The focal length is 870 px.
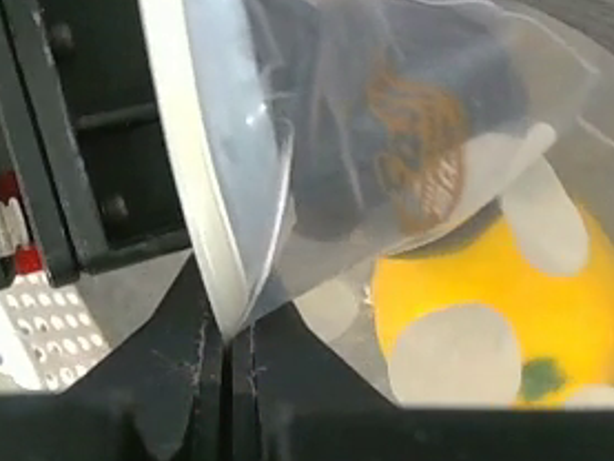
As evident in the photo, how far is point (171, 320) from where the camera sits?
0.108 m

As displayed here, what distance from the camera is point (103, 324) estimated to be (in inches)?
15.44

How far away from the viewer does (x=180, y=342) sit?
3.93 inches

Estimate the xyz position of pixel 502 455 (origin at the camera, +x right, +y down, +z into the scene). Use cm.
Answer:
(0.7, 0.9, 3.5)

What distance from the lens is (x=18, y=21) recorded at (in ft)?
0.428

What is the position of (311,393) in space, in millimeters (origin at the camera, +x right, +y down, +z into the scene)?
(0, 16, 86)

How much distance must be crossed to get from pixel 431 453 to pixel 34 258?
0.124m

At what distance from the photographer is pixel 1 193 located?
14.4cm

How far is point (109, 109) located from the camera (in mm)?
141

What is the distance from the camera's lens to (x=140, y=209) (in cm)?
14.4

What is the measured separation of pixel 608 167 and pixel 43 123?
0.690ft

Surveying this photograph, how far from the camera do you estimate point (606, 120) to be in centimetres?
29.6

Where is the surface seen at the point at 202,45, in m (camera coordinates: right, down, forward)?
(-0.015, -0.026, 0.119)

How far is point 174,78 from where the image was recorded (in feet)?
0.389
